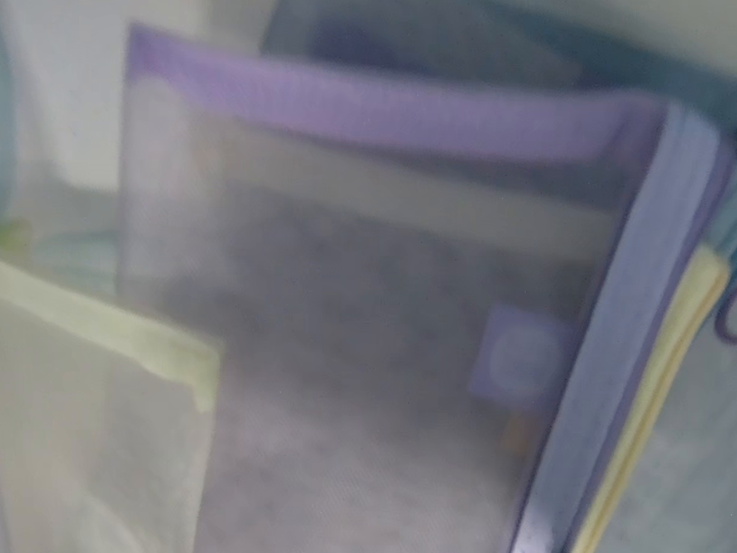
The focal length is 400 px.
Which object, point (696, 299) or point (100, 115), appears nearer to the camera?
point (696, 299)

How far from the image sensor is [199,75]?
0.358ft

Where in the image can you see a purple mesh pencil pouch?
(365,323)

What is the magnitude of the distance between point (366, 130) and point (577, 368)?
0.070 m

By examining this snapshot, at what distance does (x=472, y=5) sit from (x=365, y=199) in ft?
0.162

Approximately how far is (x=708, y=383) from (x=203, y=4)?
16.5 centimetres

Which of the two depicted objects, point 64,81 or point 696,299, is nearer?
point 696,299

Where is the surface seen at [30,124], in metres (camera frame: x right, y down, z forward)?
(-0.101, -0.042, 0.128)

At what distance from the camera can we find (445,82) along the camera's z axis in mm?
107

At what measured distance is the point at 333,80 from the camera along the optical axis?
0.329ft

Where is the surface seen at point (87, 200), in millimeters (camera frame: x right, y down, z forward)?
(-85, -20, 126)

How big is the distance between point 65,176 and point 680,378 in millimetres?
187

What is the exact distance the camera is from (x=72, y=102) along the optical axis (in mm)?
124

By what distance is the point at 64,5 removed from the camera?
0.398ft

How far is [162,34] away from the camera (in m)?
0.111

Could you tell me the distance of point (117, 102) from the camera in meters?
0.121

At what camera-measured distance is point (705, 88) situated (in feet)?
0.343
